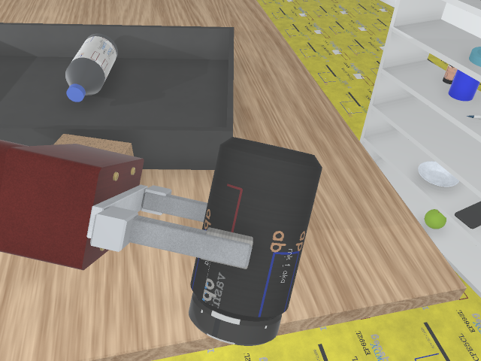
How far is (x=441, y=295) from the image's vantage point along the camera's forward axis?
1.652 ft

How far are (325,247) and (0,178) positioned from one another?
1.337 feet

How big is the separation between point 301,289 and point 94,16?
98.8 centimetres

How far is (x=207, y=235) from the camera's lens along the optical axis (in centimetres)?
21.0

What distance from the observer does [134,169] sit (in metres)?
0.269

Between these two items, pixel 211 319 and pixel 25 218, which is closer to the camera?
pixel 25 218

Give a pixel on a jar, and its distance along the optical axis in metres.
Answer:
(277,226), 0.223 metres

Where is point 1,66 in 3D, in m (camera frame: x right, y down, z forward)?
(-0.521, -0.248, 0.899)

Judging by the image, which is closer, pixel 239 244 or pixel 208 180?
pixel 239 244

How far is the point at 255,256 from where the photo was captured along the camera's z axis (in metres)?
0.223

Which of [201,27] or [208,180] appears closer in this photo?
[208,180]

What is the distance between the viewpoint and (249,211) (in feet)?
0.726

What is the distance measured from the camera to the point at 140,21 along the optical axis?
1120 millimetres

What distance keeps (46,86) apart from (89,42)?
125 millimetres

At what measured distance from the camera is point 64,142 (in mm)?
583

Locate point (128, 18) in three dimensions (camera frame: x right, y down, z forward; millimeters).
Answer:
(-308, -445, 1135)

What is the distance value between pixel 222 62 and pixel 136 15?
38.3 centimetres

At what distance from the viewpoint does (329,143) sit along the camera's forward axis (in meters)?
0.719
